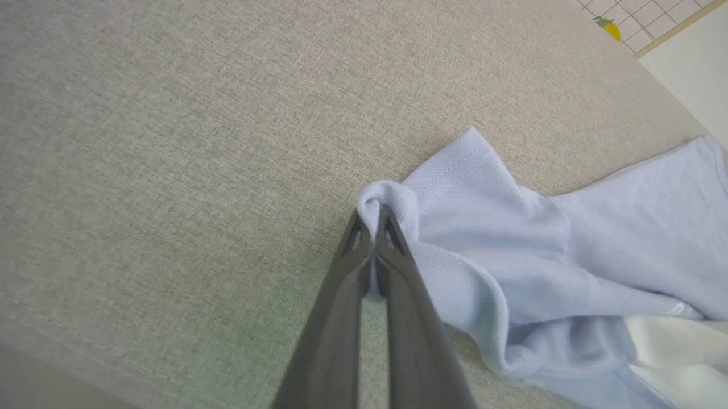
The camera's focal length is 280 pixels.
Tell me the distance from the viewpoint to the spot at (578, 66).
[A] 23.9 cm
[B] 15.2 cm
[A]
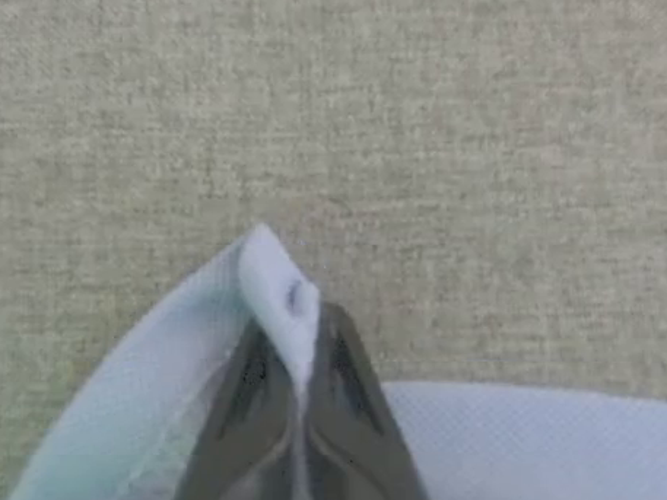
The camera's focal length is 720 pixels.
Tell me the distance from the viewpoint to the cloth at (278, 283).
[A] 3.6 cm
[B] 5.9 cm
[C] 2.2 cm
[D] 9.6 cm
[D]
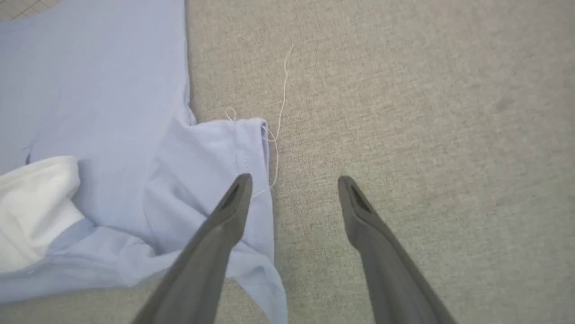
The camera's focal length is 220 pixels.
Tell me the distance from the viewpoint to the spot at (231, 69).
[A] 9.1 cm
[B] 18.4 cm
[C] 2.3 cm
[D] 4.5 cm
[B]
